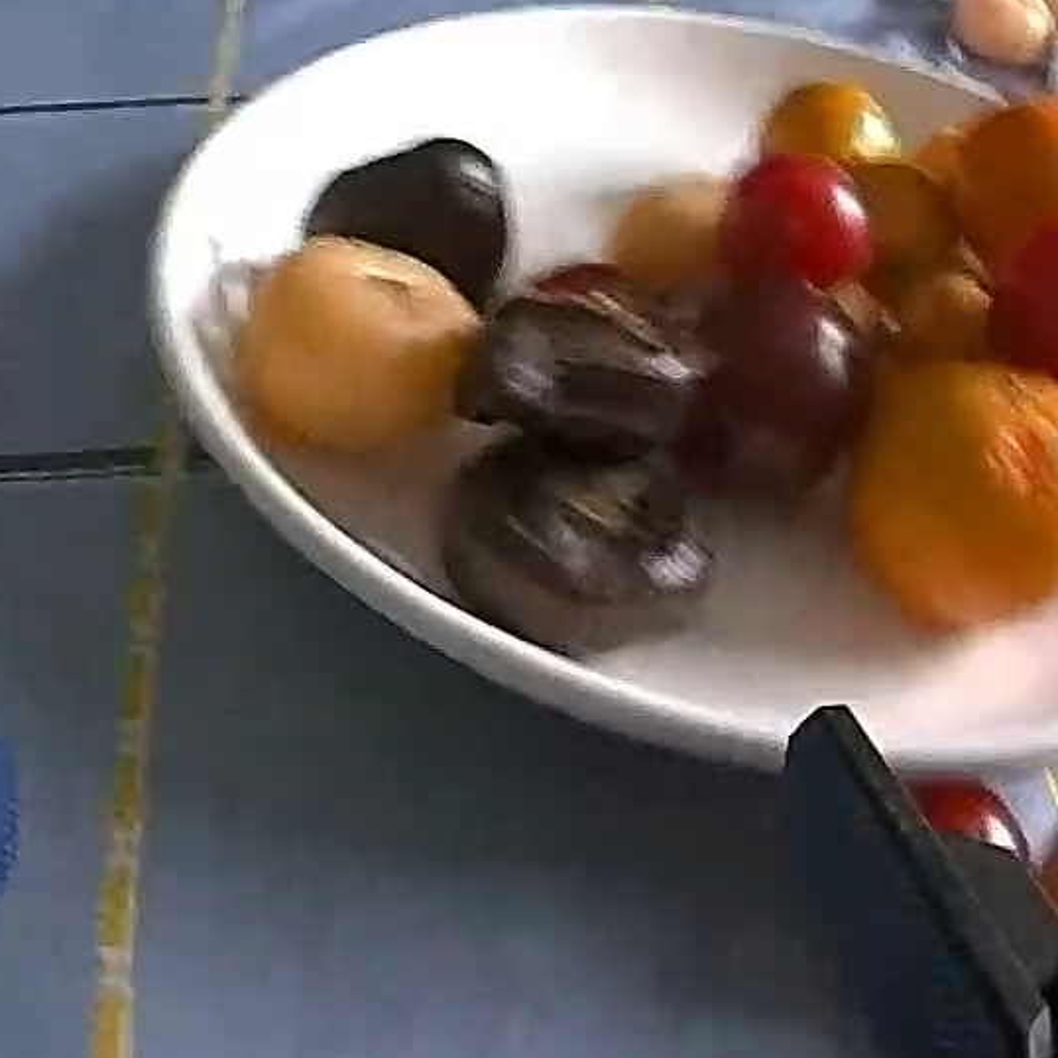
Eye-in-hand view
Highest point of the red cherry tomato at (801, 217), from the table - 6 centimetres
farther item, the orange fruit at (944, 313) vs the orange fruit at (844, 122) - the orange fruit at (844, 122)
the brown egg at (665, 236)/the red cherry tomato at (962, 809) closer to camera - the red cherry tomato
